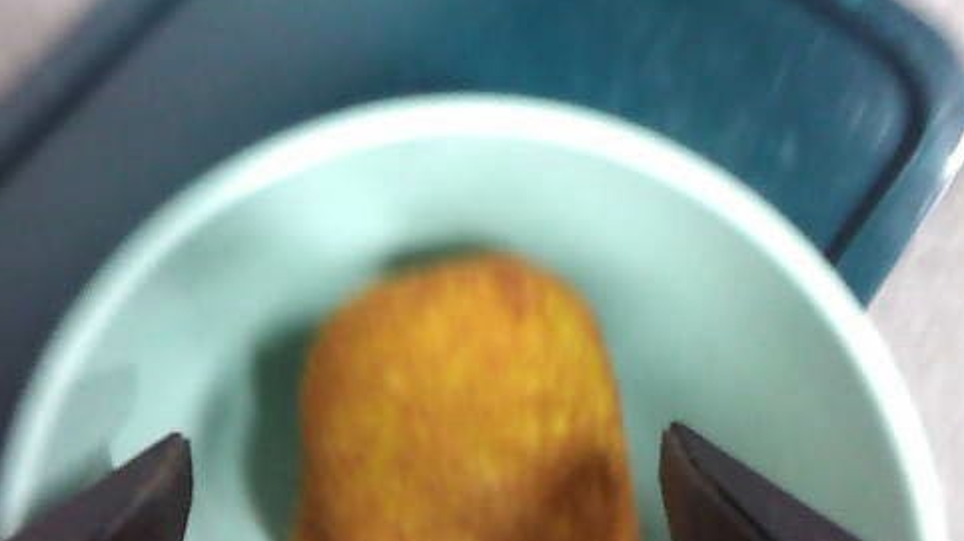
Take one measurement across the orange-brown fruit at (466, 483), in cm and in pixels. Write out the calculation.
Physical span ~ 5.1 cm
Opposite edges: (302, 483), (631, 483)
Span in the image = 631 - 302 = 329 px
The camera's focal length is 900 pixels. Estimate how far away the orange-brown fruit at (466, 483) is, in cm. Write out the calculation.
Distance = focal length * physical span / span in the image = 900 * 5.1 / 329 = 14.0 cm
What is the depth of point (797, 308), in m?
0.130
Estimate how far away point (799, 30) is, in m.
0.197
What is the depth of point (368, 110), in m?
0.188
